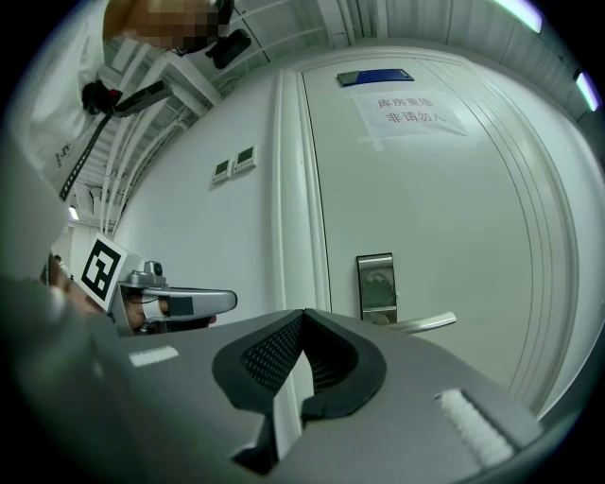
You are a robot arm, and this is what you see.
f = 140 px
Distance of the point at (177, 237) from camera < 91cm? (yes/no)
Yes.
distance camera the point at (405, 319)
21.9cm.
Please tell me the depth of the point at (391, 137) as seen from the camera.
27.2cm.
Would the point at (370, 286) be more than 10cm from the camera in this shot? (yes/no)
Yes.
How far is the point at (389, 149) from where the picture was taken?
27.2cm.
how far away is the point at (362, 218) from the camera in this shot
27.8cm.
